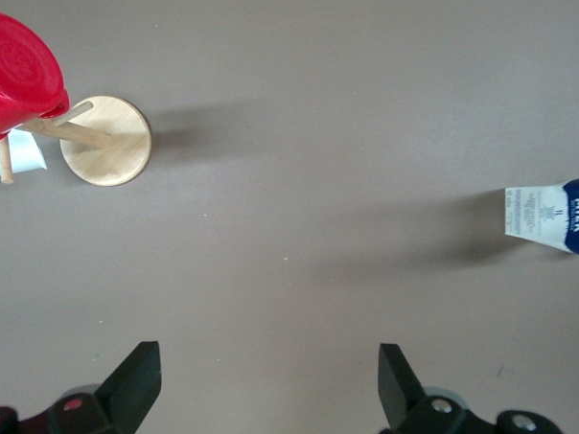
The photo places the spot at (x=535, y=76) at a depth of 0.534 m.
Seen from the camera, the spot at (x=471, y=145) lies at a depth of 0.541 m.
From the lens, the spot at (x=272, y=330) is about 0.560 m away.
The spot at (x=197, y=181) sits 0.541 m from the camera.
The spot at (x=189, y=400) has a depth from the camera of 0.568 m.
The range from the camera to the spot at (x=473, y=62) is 0.531 m.
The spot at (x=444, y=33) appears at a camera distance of 0.528 m.
